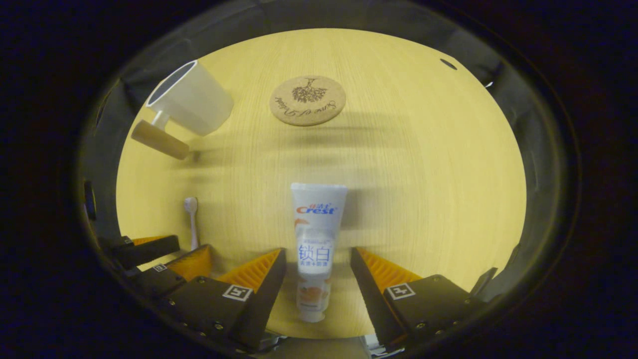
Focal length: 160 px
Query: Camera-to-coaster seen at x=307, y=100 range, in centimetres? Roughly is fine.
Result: Approx. 16 cm.
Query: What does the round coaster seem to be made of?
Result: Wood or cork
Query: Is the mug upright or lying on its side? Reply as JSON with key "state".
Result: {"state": "upright"}
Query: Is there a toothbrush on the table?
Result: Yes, there is.
